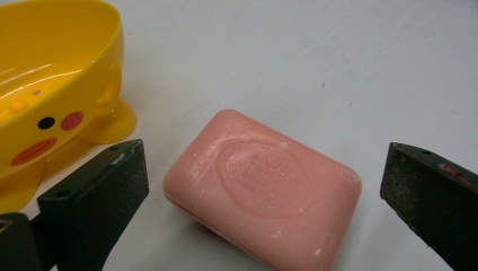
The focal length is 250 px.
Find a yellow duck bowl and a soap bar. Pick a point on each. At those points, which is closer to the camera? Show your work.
Yellow duck bowl: pixel (62, 47), depth ≈ 13.1 cm
Soap bar: pixel (267, 192), depth ≈ 9.9 cm
Depths: 9.9 < 13.1
Closer to the camera: soap bar
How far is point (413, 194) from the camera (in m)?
0.07
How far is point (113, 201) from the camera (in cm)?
7.0
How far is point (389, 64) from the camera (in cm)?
17.9
